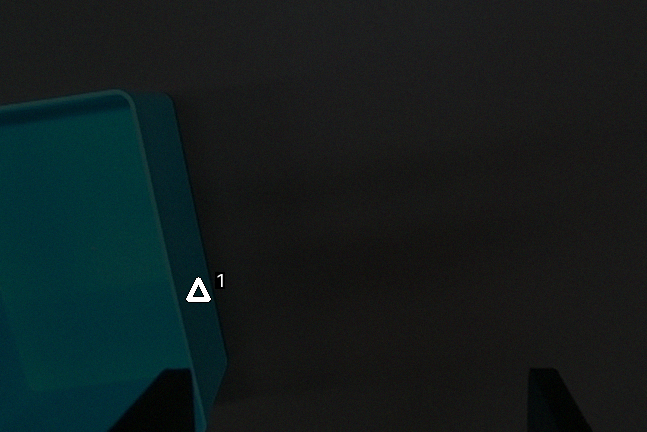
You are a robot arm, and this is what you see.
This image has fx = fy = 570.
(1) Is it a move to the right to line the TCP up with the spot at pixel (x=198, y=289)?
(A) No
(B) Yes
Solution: A
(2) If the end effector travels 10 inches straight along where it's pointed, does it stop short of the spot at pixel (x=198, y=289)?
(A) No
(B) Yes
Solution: B
